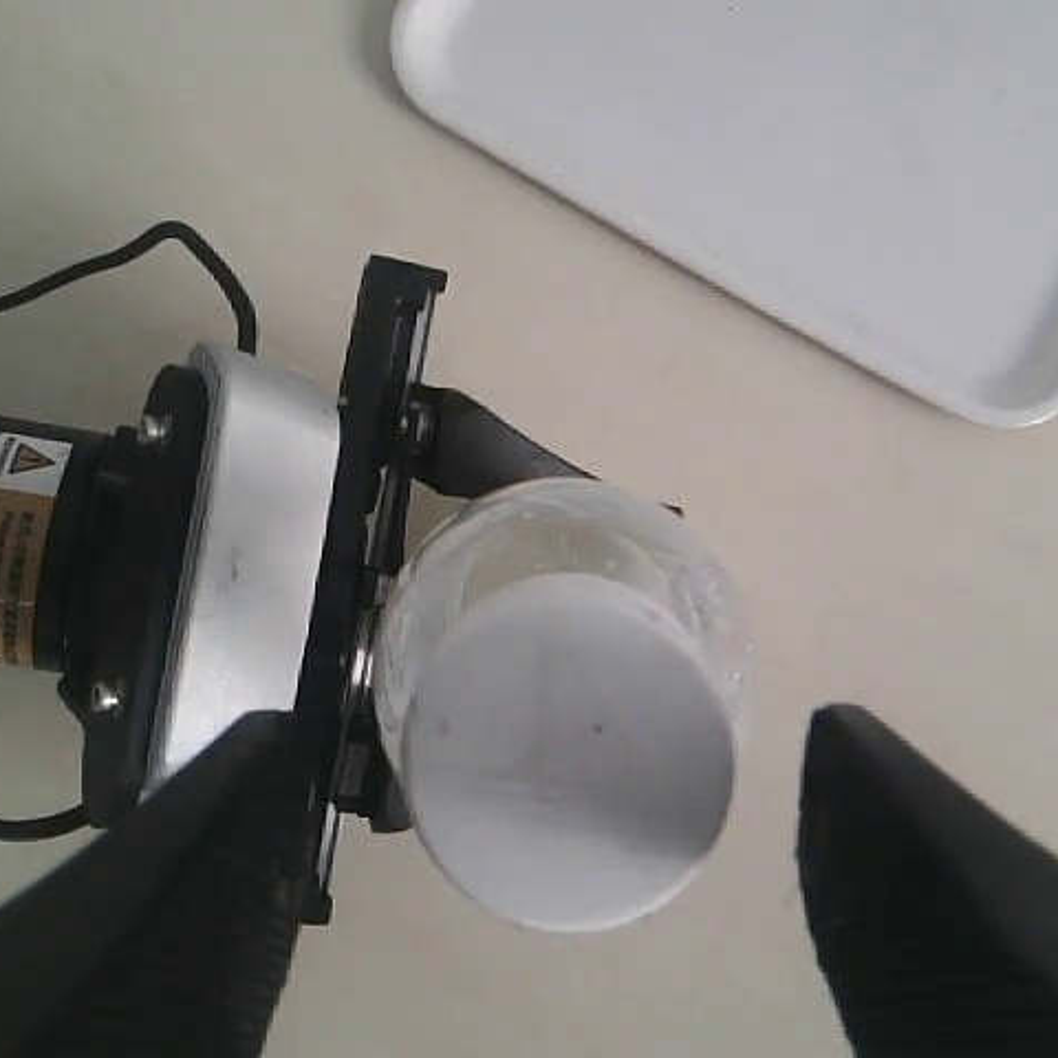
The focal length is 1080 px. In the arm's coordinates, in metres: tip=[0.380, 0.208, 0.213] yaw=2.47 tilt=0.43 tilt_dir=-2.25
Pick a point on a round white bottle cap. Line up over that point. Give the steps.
Round white bottle cap: at (571, 739)
Where the gripper would land: (558, 784)
Offset right in the picture ≈ 0.002 m
Offset up in the picture ≈ 0.005 m
Picture right, in the arm's axes = (cos(yaw), sin(yaw)) = (cos(2.47), sin(2.47)) = (-0.783, 0.622)
Picture up, in the arm's axes = (-sin(yaw), cos(yaw)) = (-0.622, -0.783)
Move = offset right × picture right + offset up × picture up = 0.002 × (-0.783, 0.622) + 0.005 × (-0.622, -0.783) = (-0.005, -0.003) m
Goal = tip + move = (0.380, 0.208) + (-0.005, -0.003) = (0.375, 0.205) m
Length of the move = √((-0.005)² + (-0.003)²) = 0.006 m
Lined up before the move (within 0.02 m)? 0.006 < 0.02, so yes
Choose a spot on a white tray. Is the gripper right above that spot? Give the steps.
White tray: at (942, 186)
Where the gripper would land: (558, 784)
Offset right in the picture ≈ 0.139 m
Offset up in the picture ≈ 0.158 m
Picture right, in the arm's axes = (cos(yaw), sin(yaw)) = (cos(2.47), sin(2.47)) = (-0.783, 0.622)
Picture up, in the arm's axes = (-sin(yaw), cos(yaw)) = (-0.622, -0.783)
Move = offset right × picture right + offset up × picture up = 0.139 × (-0.783, 0.622) + 0.158 × (-0.622, -0.783) = (-0.207, -0.037) m
Goal = tip + move = (0.380, 0.208) + (-0.207, -0.037) = (0.173, 0.171) m
Length of the move = √((-0.207)² + (-0.037)²) = 0.210 m
Lined up (within 0.02 m)? 0.210 ≥ 0.02, so no
